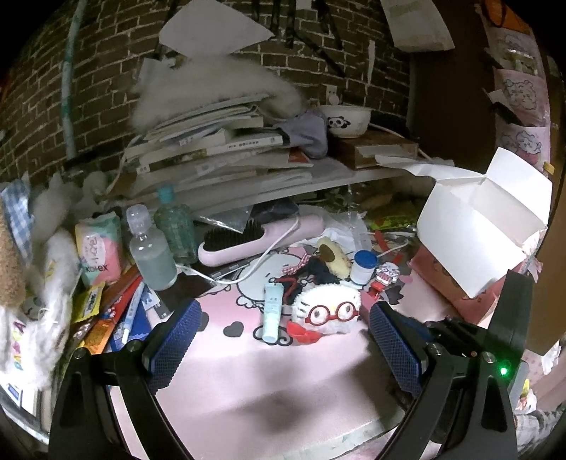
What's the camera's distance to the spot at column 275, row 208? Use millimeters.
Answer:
349 millimeters.
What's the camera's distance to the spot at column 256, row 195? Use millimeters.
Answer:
311 millimeters.
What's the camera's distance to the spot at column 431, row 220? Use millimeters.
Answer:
215 millimeters.
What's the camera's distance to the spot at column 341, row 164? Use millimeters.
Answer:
364 millimeters.
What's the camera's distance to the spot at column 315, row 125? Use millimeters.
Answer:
354 millimeters.
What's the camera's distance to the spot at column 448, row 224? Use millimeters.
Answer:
189 millimeters.
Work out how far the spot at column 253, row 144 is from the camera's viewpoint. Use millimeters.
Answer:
322 millimeters.
